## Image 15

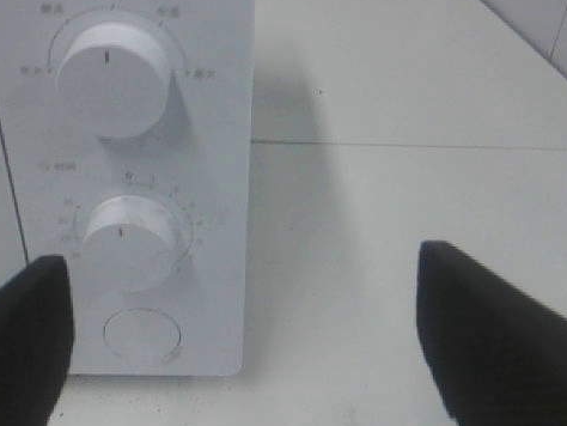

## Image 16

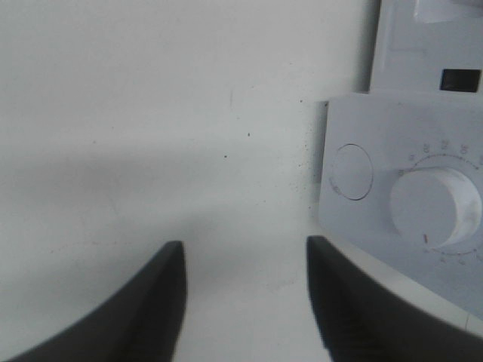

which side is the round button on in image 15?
Left
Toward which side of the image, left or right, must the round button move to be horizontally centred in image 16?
Left
